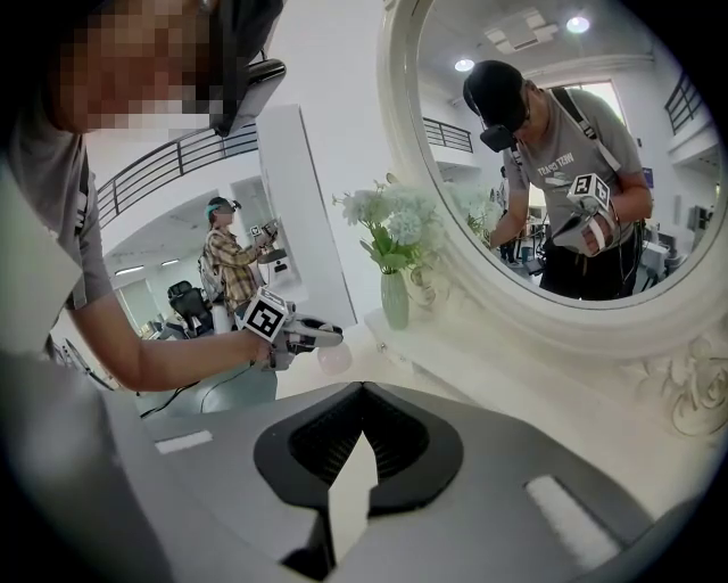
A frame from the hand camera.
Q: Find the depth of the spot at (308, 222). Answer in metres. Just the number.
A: 0.921
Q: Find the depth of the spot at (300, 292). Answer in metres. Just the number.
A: 1.218
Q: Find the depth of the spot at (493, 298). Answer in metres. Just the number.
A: 0.233
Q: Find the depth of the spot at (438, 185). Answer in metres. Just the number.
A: 0.229
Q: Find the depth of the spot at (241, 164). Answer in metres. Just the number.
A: 2.256
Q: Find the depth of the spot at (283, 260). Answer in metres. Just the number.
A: 2.211
